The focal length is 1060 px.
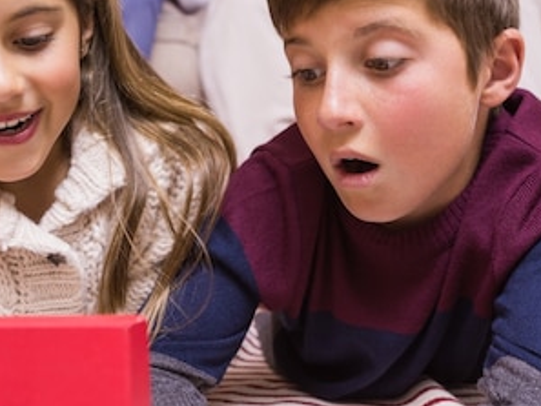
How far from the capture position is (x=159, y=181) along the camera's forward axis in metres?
1.02

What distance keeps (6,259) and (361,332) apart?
34cm

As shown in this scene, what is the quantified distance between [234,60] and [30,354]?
1.46m

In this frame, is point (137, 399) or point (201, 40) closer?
point (137, 399)

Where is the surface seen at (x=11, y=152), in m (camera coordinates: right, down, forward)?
(-0.23, -0.05, 0.93)

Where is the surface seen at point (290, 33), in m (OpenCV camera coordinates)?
(0.02, -0.14, 0.86)

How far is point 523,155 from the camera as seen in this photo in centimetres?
89

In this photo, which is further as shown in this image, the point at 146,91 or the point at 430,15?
the point at 146,91

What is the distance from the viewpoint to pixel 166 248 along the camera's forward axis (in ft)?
3.29

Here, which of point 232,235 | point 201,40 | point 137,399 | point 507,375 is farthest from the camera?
point 201,40

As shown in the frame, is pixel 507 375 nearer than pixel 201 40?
Yes

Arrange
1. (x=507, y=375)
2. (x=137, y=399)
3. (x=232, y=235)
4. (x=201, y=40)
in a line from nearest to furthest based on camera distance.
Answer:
1. (x=137, y=399)
2. (x=507, y=375)
3. (x=232, y=235)
4. (x=201, y=40)

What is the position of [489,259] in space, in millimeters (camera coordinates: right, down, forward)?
(181, 47, 884)

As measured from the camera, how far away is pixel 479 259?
0.89 metres

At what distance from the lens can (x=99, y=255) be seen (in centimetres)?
102

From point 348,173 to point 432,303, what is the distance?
0.49 ft

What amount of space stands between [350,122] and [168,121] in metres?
0.31

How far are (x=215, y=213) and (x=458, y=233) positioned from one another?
22 cm

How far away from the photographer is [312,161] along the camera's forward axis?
0.95m

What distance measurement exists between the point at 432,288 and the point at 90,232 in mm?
332

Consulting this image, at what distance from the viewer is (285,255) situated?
3.07ft

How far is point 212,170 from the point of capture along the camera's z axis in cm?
100

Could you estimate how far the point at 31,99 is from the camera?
0.91m
